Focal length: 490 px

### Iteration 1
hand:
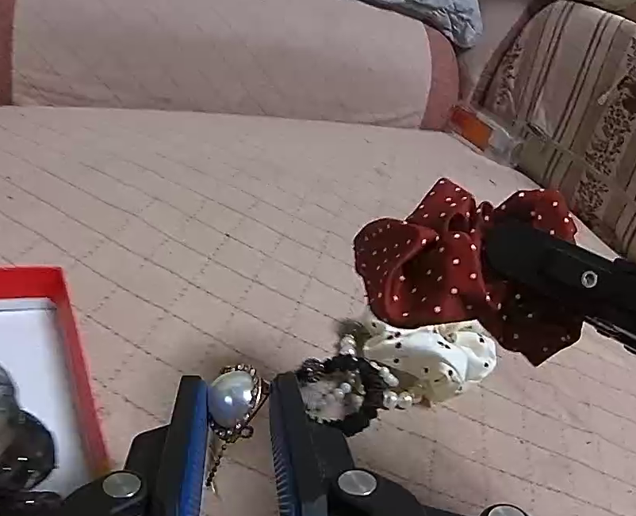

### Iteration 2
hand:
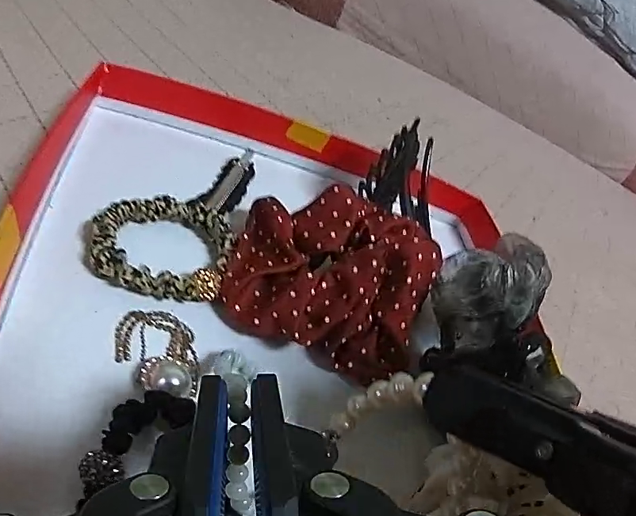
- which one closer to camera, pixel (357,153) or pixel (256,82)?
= pixel (357,153)
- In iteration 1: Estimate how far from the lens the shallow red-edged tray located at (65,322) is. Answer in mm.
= 223
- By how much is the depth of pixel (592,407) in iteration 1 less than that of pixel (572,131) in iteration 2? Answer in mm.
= 398
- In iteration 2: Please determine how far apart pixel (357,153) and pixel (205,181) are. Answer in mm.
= 102
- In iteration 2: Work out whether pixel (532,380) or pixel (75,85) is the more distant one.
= pixel (75,85)
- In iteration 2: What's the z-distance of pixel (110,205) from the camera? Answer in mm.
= 189
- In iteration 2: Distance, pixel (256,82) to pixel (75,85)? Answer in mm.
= 146
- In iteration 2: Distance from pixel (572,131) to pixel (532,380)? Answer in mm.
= 686
